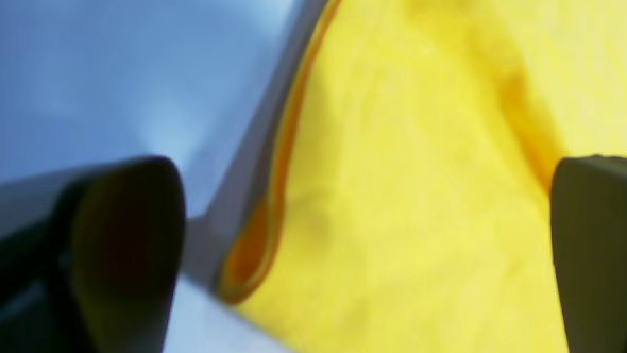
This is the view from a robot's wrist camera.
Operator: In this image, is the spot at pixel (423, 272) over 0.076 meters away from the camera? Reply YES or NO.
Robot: YES
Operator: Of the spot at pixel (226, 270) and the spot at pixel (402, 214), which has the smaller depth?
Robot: The spot at pixel (226, 270)
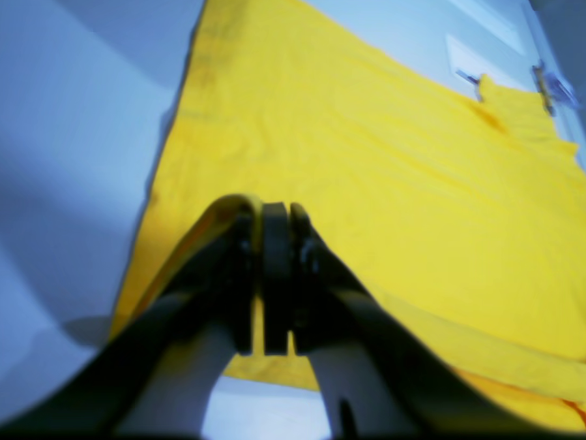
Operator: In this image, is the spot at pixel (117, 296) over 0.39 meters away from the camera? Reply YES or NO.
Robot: NO
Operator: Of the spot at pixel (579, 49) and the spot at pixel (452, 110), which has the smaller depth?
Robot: The spot at pixel (452, 110)
